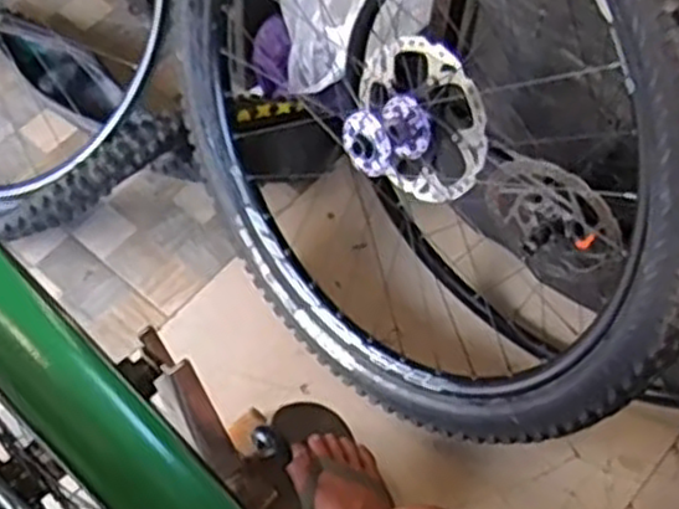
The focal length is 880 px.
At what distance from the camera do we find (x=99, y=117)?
1.283 m

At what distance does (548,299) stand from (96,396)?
3.060ft

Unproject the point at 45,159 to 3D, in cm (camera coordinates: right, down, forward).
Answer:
(-44.3, -14.0, 131.6)

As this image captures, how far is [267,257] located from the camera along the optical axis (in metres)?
1.142

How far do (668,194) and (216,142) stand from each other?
0.623 m

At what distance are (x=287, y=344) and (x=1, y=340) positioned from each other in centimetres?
86.8

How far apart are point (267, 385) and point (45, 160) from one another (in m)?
0.500

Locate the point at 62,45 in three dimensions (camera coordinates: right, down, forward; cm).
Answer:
(-40.1, -29.9, 127.5)

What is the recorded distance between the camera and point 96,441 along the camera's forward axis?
0.284 m

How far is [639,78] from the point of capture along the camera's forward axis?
66.6cm

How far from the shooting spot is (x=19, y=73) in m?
1.346

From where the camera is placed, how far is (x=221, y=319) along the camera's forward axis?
1.178 metres

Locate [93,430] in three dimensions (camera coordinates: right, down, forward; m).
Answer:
(-0.081, 0.058, 0.284)

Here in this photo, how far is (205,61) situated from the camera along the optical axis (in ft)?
3.567

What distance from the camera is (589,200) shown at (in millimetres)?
850

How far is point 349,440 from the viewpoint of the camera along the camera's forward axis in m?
1.036
